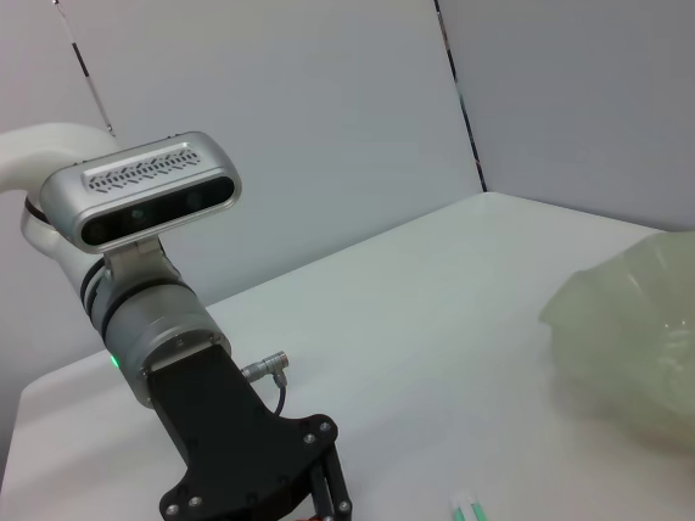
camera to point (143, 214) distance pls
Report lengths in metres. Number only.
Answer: 0.363
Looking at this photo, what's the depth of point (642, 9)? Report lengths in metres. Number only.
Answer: 0.589
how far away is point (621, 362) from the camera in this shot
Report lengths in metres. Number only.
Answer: 0.465
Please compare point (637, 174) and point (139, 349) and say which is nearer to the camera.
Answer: point (139, 349)
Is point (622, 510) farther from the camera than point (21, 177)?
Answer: nope
